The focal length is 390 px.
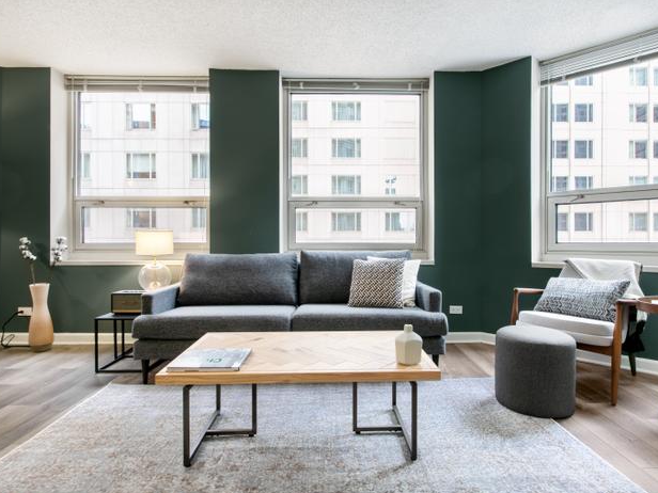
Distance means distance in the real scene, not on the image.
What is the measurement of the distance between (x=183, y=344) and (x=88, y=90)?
9.98 ft

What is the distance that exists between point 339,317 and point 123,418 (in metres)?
1.46

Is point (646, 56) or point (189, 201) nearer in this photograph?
point (646, 56)

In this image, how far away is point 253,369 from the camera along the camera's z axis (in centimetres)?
167

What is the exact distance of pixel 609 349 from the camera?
2.45m

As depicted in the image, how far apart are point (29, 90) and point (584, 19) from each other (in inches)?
198

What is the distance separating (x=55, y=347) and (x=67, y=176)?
5.64 feet

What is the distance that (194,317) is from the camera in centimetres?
285

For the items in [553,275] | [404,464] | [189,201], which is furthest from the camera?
[189,201]

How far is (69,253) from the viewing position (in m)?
4.14

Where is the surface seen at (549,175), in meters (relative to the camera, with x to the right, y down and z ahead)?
(2.10, -0.68, 3.61)

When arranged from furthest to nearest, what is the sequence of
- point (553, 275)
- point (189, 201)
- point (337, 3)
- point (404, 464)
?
point (189, 201), point (553, 275), point (337, 3), point (404, 464)

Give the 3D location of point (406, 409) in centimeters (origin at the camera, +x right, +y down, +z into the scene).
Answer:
(46, 96, 230)

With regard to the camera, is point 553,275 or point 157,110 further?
point 157,110

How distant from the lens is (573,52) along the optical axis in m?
3.43

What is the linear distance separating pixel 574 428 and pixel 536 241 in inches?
77.4

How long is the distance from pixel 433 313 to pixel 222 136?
2629 mm

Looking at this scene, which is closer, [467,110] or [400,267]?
[400,267]

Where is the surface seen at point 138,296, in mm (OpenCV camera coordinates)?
(-1555, 405, 3264)

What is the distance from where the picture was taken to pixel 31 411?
2.41m

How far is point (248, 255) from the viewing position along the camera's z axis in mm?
3580

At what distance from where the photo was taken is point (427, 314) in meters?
2.86

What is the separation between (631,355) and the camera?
2.87 meters
